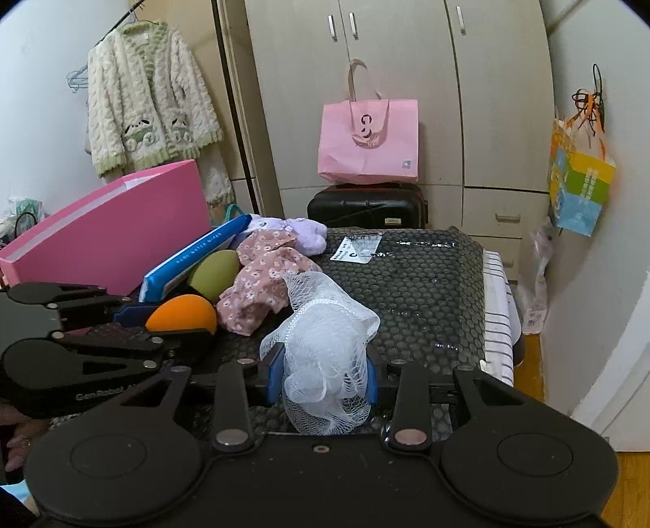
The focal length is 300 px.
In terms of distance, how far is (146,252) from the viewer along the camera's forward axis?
1.062 feet

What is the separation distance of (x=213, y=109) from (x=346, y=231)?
1.090m

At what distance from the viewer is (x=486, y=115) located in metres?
0.764

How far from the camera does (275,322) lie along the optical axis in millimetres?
227

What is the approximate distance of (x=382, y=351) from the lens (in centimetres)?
18.6

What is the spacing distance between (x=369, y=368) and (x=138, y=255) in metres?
0.315

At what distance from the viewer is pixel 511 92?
0.685 meters

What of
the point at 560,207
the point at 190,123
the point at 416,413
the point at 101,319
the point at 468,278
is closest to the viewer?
the point at 416,413

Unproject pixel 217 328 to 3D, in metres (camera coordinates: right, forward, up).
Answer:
(-0.082, 0.231, -0.037)

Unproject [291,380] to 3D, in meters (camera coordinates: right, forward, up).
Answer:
(-0.012, 0.123, -0.042)

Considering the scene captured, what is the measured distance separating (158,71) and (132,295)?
42.81 inches

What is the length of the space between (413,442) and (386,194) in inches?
34.42

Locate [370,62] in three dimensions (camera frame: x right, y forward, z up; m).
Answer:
(0.163, 0.790, 0.715)

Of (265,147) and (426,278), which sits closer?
(426,278)

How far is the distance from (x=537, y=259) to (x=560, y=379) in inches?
15.98

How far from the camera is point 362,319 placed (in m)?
0.136

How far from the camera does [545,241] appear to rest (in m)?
0.818

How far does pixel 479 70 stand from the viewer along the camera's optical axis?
68.5cm

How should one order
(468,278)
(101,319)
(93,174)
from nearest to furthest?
(101,319) < (468,278) < (93,174)

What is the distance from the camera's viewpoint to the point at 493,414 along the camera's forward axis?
5.8 centimetres

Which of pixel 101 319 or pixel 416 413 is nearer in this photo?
pixel 416 413

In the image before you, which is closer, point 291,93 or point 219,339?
point 219,339

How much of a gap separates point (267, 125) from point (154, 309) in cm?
102.7
